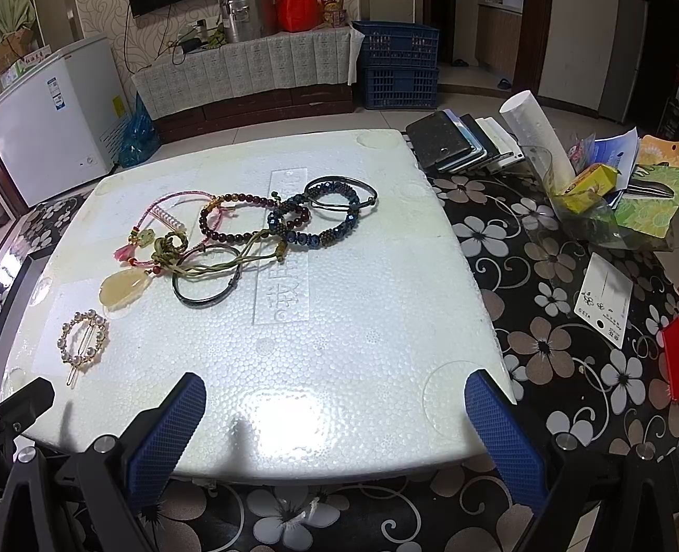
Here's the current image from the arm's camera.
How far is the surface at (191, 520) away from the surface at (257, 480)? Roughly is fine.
0.12m

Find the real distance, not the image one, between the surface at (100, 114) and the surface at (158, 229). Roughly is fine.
1.81m

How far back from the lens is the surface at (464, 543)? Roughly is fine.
0.15m

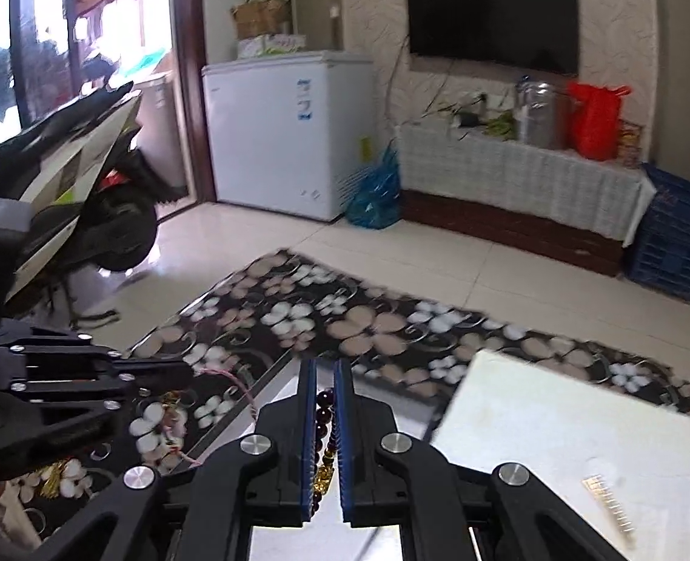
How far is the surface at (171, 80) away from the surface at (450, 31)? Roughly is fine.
1.66m

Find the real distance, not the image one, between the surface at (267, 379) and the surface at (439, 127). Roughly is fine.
1.57m

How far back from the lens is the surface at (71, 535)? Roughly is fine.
0.04m

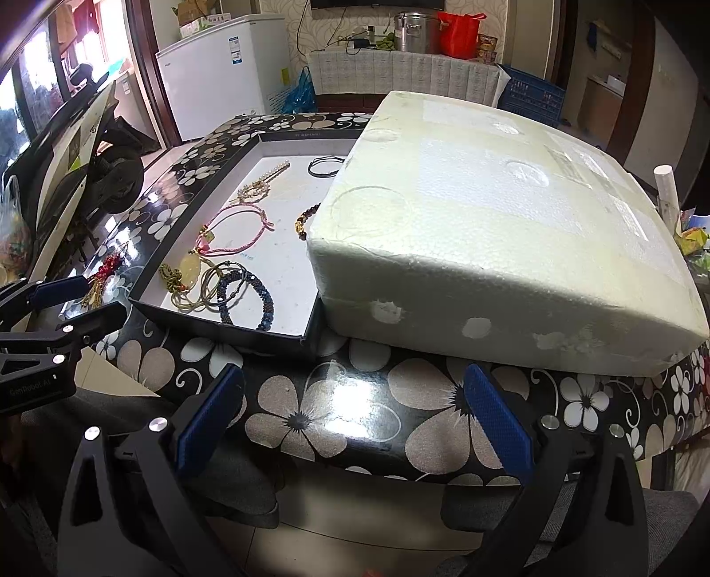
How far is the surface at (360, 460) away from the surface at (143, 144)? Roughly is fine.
1.71m

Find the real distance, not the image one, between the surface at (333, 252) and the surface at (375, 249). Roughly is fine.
0.02m

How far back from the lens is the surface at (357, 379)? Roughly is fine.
0.18m

